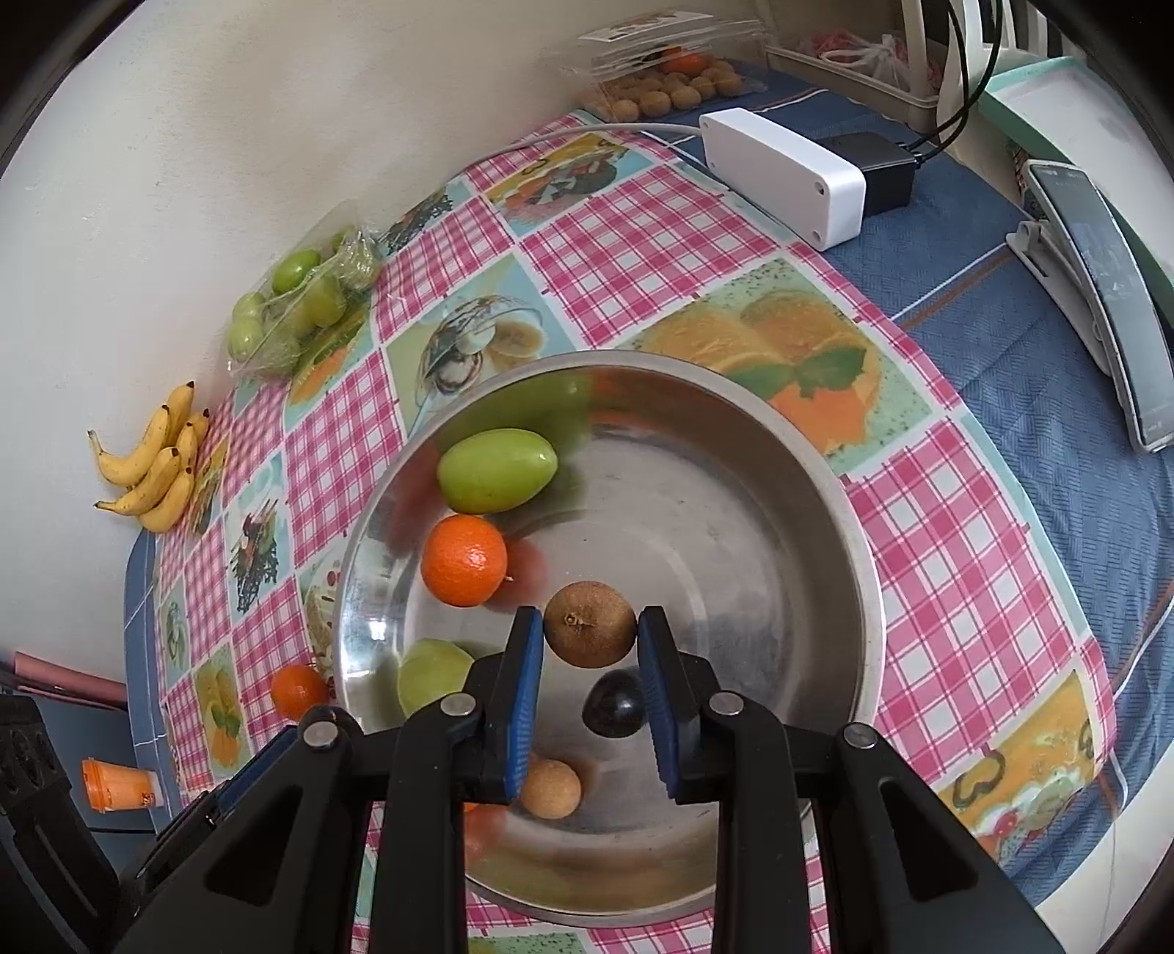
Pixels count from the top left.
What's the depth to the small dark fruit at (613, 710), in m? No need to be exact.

0.15 m

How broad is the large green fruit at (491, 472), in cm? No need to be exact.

4 cm

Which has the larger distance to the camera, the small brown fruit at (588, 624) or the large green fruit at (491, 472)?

the large green fruit

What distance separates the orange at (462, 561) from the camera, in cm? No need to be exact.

18 cm

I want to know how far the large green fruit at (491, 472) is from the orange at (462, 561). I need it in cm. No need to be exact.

4 cm

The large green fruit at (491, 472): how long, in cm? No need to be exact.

5 cm

